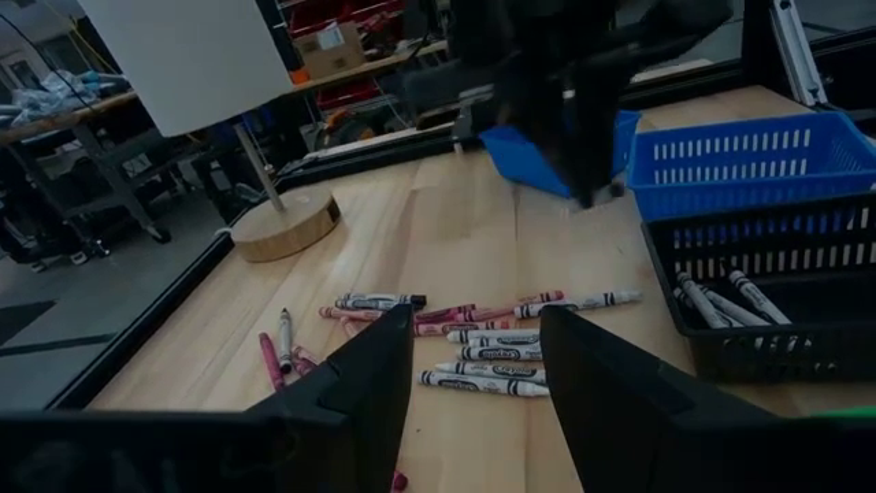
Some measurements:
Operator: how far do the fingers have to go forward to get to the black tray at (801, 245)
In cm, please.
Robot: I'd say 17 cm.
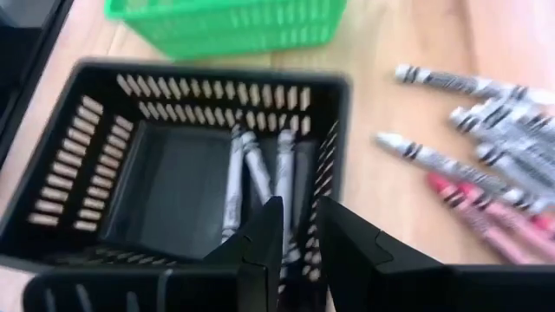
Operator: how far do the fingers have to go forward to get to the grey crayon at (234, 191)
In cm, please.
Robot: I'd say 4 cm.
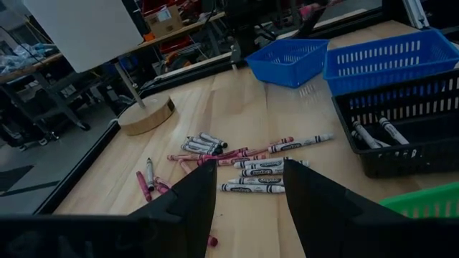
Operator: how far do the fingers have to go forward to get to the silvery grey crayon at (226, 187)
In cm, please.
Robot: I'd say 16 cm.
